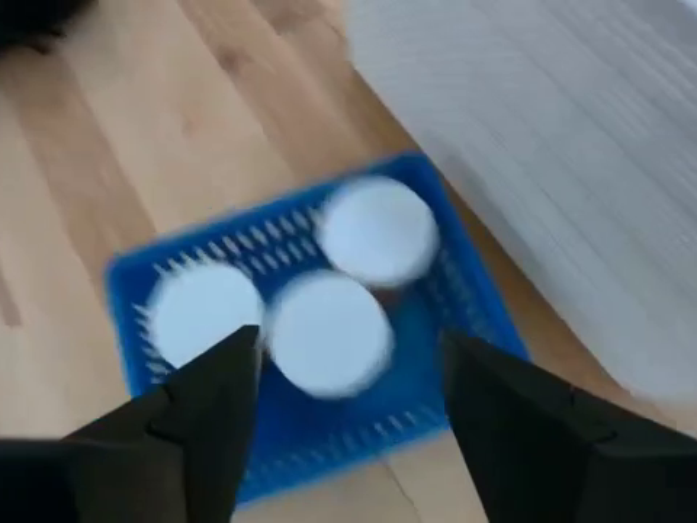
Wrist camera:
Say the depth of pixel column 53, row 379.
24.1cm or so.
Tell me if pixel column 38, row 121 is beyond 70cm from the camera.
no
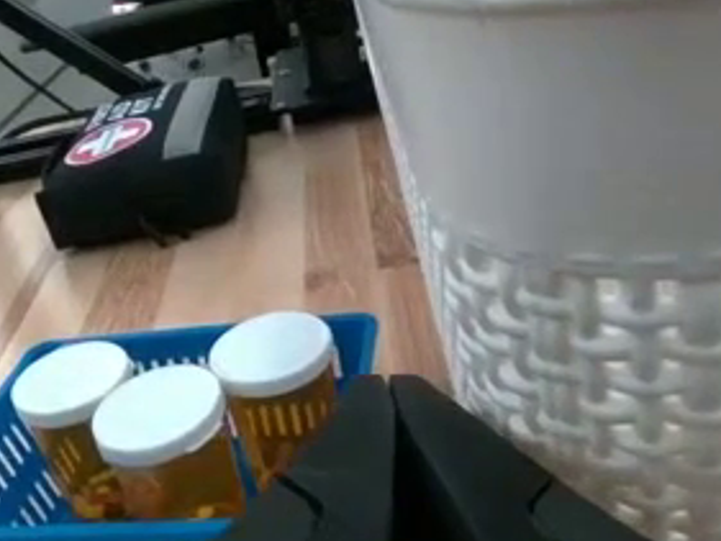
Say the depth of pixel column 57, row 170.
57.6cm or so.
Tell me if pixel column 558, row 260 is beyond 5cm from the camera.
yes
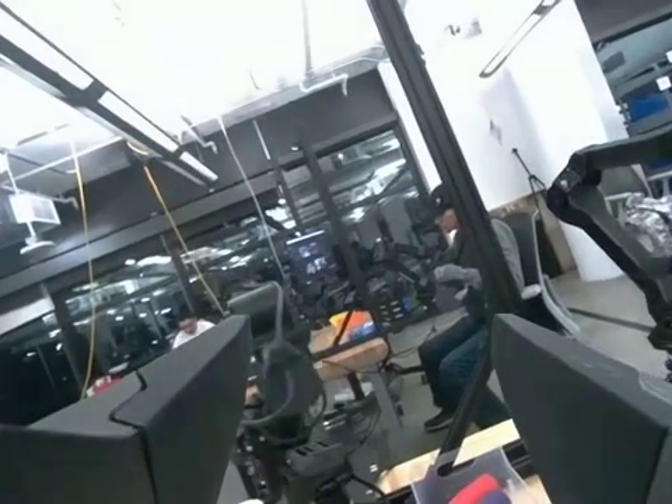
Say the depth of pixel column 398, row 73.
69.6cm or so.
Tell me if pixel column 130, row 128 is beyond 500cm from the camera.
no
